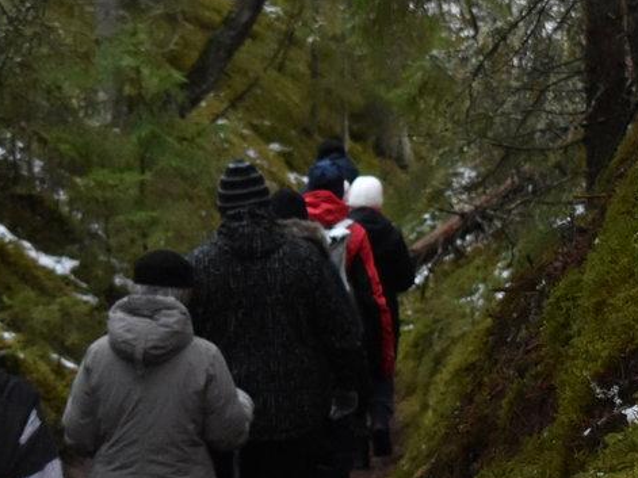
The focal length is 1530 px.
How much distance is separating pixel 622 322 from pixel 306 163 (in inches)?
914

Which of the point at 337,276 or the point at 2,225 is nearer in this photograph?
the point at 337,276

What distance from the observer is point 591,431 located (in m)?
4.51

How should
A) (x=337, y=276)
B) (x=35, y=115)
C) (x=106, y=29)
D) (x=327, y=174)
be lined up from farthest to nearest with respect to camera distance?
1. (x=106, y=29)
2. (x=35, y=115)
3. (x=327, y=174)
4. (x=337, y=276)

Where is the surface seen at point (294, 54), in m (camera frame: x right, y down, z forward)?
(-0.47, -3.54, 29.39)

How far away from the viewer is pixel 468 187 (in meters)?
13.8

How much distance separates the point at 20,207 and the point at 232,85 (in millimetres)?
12239

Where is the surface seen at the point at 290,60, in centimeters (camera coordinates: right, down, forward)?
(-54, -340, 2903)

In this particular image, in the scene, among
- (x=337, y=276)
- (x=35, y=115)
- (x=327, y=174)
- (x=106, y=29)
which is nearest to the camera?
(x=337, y=276)

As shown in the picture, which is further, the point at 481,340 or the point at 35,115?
the point at 35,115

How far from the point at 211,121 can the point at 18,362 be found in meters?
4.77

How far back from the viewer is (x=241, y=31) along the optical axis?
1503cm

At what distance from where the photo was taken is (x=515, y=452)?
5199 millimetres

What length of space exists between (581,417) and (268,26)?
2672 centimetres

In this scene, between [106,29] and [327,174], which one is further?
[106,29]

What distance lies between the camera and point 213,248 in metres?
7.39

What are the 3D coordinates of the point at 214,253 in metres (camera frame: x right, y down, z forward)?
(-0.50, 0.07, 7.33)

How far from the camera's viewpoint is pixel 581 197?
7.25 meters

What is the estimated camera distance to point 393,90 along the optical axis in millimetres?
16790

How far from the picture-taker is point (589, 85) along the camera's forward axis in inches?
331

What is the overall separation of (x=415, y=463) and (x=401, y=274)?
195cm

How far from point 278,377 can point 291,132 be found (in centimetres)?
2155

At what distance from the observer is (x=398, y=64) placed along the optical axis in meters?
13.5
